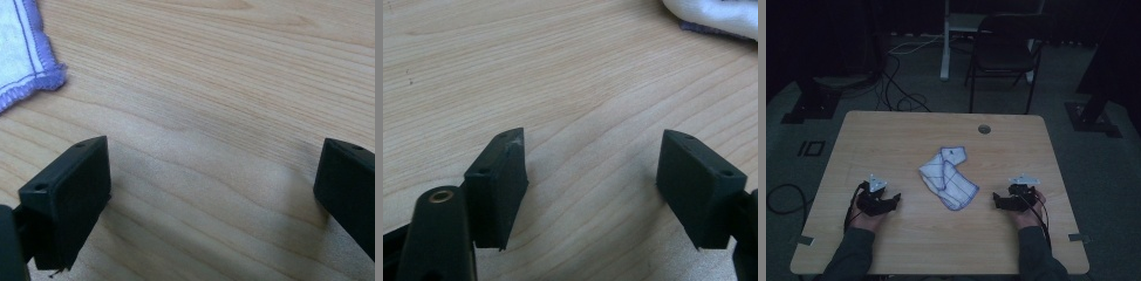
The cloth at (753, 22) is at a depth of 5.3 inches.
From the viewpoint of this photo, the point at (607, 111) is 4.8 inches away.
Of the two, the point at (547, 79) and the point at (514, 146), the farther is the point at (547, 79).
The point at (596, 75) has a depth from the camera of 5.3 inches.
